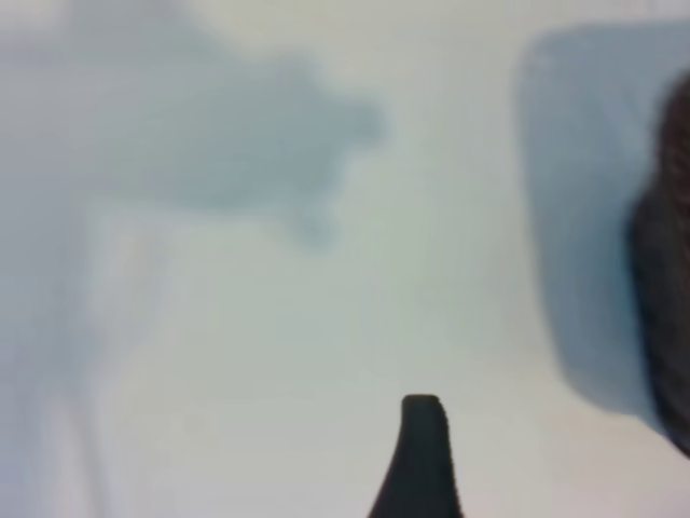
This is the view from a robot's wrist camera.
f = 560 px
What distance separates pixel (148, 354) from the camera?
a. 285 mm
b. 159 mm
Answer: a
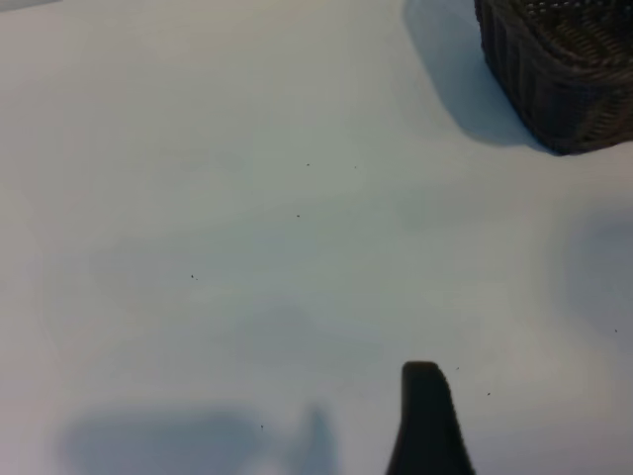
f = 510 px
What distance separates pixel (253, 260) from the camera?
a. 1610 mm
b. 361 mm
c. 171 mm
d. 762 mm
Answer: b
